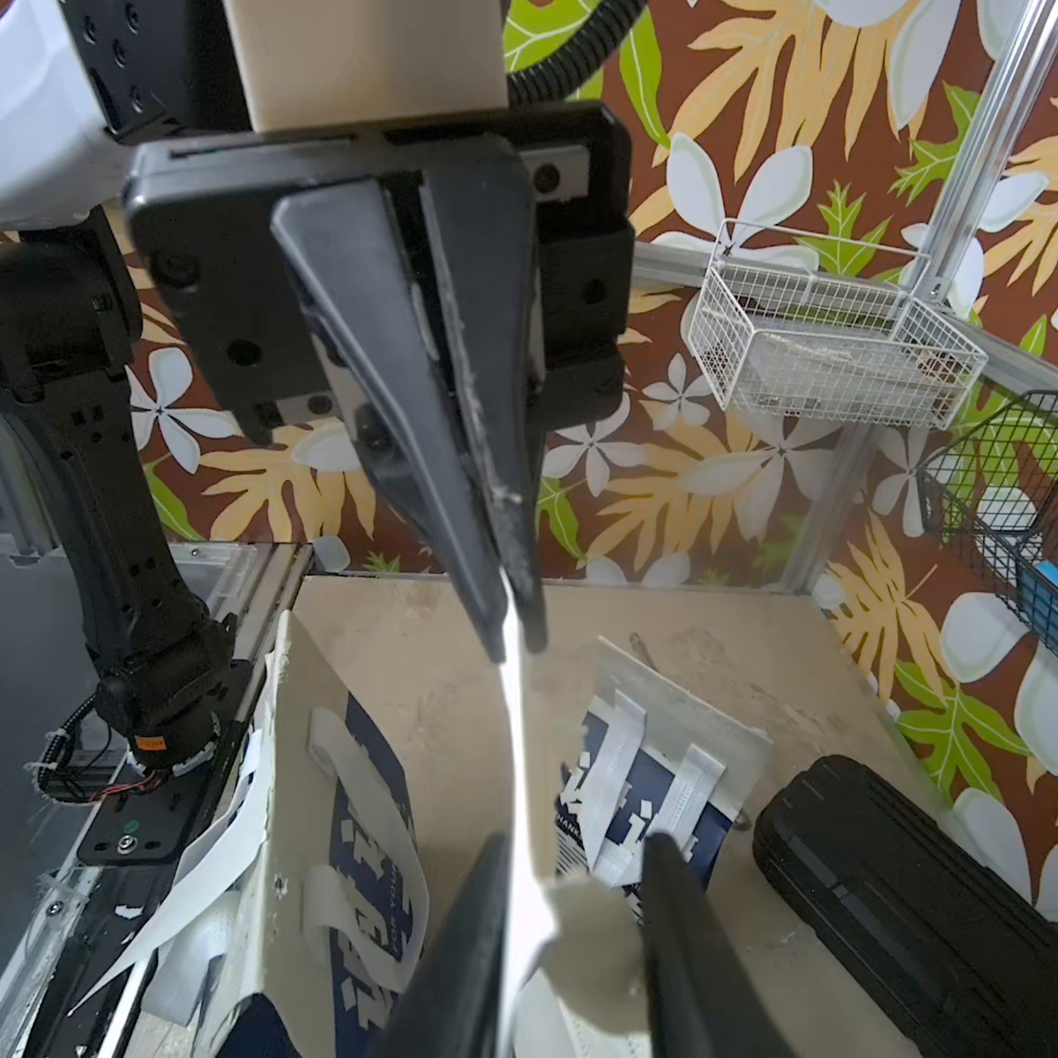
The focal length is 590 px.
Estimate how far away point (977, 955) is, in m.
0.45
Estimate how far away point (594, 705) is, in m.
0.43
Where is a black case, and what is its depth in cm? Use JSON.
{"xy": [960, 960], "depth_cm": 44.1}
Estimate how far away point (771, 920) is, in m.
0.51
